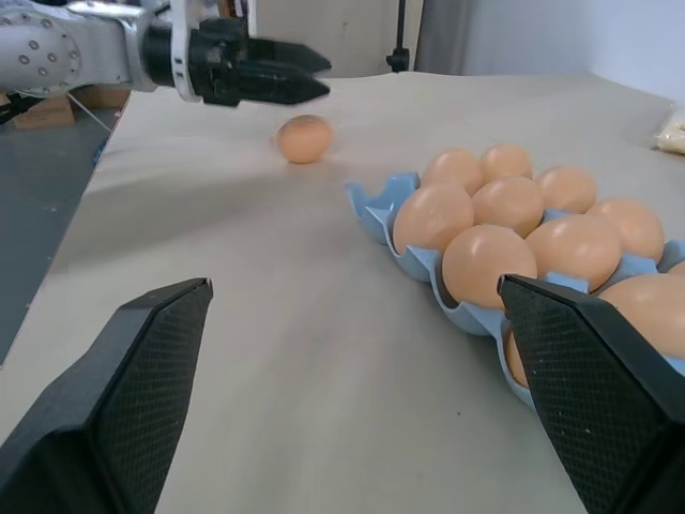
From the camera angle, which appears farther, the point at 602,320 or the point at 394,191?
the point at 394,191

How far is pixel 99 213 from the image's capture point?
0.322 metres

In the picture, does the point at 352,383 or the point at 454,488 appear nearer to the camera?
the point at 454,488

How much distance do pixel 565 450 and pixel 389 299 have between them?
0.170 m

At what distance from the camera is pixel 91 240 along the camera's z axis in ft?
0.961

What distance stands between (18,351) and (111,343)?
0.626 feet

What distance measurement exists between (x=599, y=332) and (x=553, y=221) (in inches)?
6.91

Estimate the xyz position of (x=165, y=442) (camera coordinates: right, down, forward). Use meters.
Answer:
(-0.030, 0.033, 0.074)

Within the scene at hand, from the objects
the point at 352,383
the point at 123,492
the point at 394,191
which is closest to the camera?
the point at 123,492

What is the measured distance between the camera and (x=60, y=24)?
0.282 metres

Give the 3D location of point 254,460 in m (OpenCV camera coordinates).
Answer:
(-0.032, 0.079, 0.162)

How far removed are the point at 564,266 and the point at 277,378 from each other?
14.9cm

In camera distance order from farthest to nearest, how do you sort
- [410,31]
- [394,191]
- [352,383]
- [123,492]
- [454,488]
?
[410,31]
[394,191]
[352,383]
[454,488]
[123,492]

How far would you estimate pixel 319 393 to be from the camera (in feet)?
0.620

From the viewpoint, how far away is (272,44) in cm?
35.3

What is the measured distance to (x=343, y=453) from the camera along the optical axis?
0.165m

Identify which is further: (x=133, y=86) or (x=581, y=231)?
(x=133, y=86)

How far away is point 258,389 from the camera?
0.190 m

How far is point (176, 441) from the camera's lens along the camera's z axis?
0.080m

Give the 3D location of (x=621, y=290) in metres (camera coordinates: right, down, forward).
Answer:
(0.129, 0.016, 0.189)

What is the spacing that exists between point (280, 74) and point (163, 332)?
0.275m

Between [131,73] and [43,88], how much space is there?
6.0cm

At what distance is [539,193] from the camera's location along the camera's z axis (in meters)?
0.258
